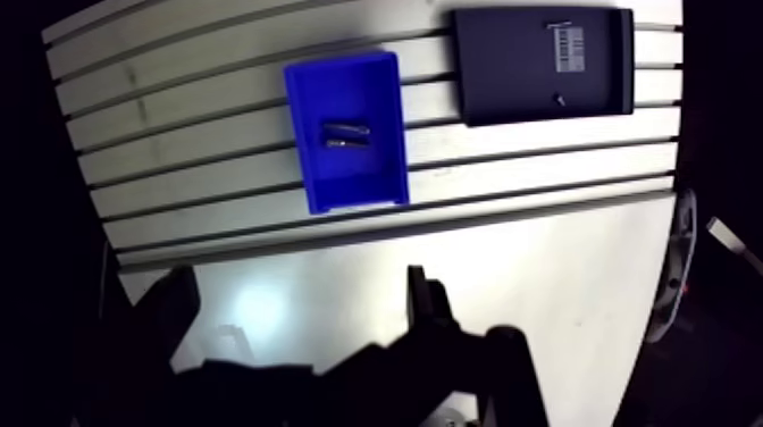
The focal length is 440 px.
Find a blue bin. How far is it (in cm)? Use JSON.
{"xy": [343, 89], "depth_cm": 44.5}
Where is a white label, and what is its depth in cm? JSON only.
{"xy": [568, 34], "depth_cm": 41.4}
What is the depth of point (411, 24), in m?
0.42
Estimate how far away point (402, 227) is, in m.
0.53
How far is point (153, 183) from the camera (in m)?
0.49
